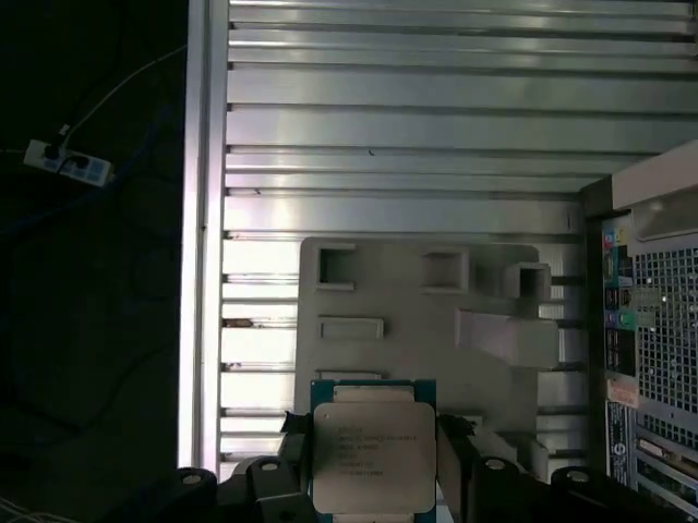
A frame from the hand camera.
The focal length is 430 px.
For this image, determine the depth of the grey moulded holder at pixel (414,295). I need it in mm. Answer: 387 millimeters, roughly.
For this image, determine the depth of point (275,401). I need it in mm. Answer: 385 millimeters, roughly.
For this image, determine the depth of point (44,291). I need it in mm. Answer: 1176 millimeters, roughly.
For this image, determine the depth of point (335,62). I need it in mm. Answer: 404 millimeters, roughly.
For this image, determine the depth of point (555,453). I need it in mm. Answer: 391 millimeters, roughly.
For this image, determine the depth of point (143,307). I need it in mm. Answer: 1181 millimeters, roughly.
